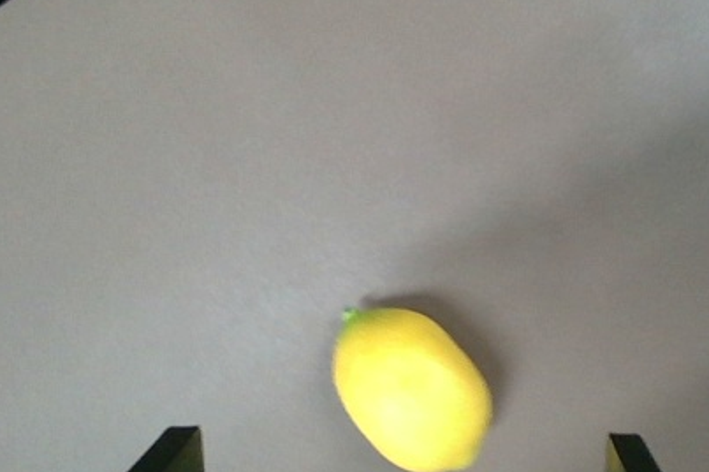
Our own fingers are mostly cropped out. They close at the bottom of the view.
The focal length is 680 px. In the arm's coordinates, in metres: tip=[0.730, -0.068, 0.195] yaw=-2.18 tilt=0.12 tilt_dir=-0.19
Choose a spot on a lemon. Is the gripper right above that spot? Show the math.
Lemon: at (414, 393)
Going straight down, the gripper lands at: (444, 347)
Offset right in the picture ≈ -0.013 m
Offset up in the picture ≈ -0.019 m
Picture right, in the arm's axes = (cos(yaw), sin(yaw)) = (cos(-2.18), sin(-2.18)) = (-0.572, -0.820)
Picture up, in the arm's axes = (-sin(yaw), cos(yaw)) = (0.820, -0.572)
Move = offset right × picture right + offset up × picture up = -0.013 × (-0.572, -0.820) + (-0.019) × (0.820, -0.572) = (-0.008, 0.022) m
Goal = tip + move = (0.730, -0.068) + (-0.008, 0.022) = (0.722, -0.046) m
Length of the move = √((-0.008)² + 0.022²) = 0.023 m
Lined up (within 0.02 m)? 0.023 ≥ 0.02, so no
